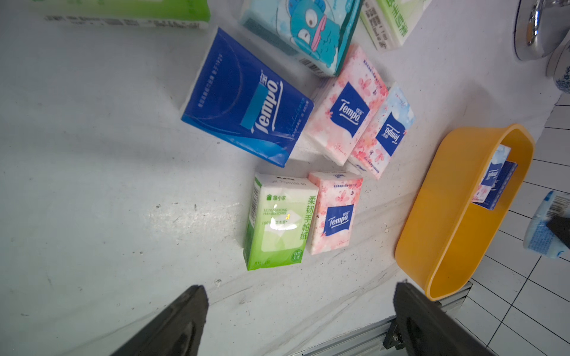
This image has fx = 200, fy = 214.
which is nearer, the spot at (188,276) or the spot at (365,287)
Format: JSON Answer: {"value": "spot at (188,276)"}
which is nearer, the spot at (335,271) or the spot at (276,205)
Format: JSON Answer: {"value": "spot at (276,205)"}
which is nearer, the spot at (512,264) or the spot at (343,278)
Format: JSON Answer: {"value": "spot at (343,278)"}
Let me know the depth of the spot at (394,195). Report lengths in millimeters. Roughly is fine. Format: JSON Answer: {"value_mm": 273}
